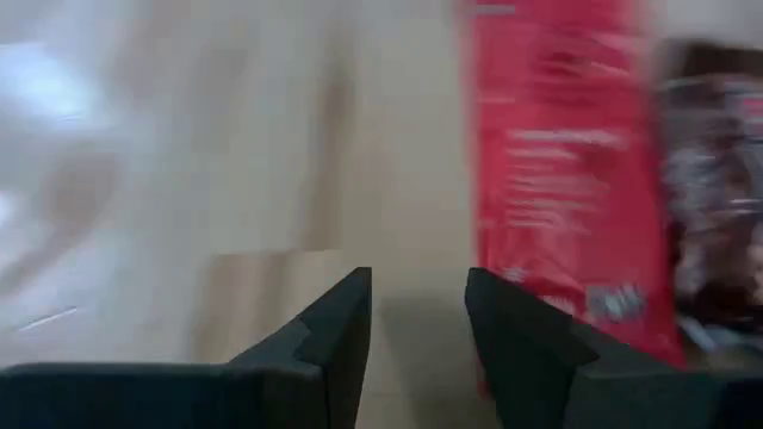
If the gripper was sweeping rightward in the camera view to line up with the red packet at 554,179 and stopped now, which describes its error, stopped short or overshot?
stopped short
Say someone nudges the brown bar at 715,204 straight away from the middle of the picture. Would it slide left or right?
right
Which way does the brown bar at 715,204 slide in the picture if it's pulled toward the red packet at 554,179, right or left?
left
